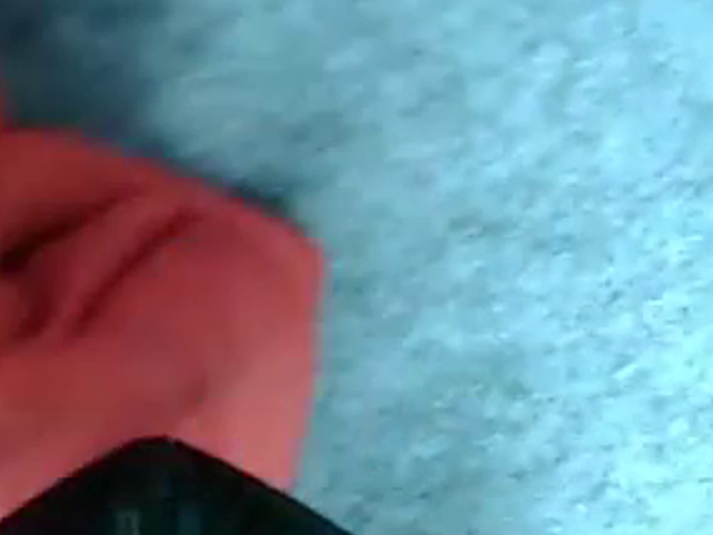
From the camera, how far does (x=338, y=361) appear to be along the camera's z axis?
144mm

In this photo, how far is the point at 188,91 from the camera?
10.5 centimetres

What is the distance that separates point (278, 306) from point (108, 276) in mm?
20

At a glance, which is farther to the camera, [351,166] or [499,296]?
[499,296]

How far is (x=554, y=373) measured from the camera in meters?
0.16

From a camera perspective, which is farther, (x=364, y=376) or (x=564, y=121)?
(x=364, y=376)

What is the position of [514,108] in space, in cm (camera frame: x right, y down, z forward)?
(1.6, -1.6, 11.9)

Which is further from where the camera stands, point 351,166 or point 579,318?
point 579,318

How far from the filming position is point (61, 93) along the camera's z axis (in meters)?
0.10

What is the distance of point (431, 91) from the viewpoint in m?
0.11

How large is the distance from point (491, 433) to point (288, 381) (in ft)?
0.15

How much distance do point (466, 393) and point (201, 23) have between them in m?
0.08

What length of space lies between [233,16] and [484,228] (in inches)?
1.79

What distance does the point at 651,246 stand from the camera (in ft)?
0.47

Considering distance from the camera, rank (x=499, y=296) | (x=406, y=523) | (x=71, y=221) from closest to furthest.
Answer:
(x=71, y=221) < (x=499, y=296) < (x=406, y=523)

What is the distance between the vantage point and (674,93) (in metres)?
0.12

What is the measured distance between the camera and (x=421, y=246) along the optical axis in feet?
0.43

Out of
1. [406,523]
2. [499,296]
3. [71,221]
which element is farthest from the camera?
[406,523]

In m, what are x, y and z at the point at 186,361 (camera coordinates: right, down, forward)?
(-0.018, 0.010, 0.115)

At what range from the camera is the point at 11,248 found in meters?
0.10

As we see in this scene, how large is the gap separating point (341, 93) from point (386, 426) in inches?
2.43

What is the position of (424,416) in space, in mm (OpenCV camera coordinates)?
(9, 21, 159)
